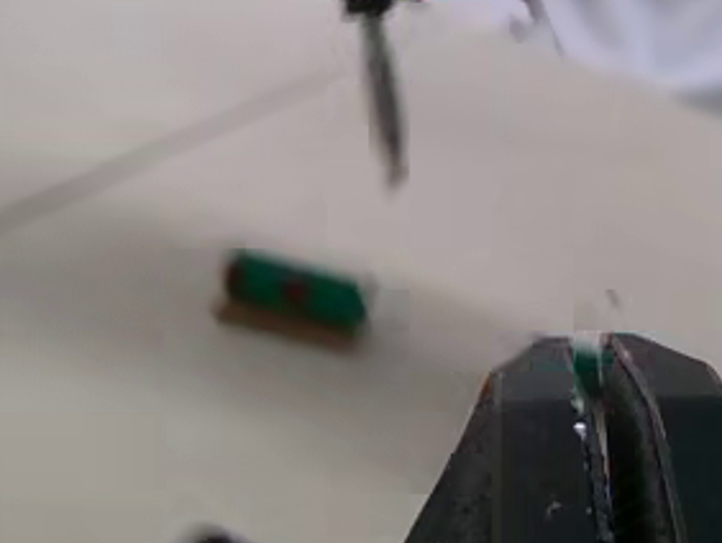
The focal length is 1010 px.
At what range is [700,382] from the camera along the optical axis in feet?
0.252

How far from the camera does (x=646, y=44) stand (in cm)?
103.8

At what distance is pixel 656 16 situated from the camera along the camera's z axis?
103.2cm

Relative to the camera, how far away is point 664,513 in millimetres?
65

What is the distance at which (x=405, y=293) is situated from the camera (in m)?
0.365

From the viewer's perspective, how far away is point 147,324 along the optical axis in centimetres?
31.8

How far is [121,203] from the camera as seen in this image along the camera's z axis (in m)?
0.374

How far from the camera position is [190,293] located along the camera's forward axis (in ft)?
1.102
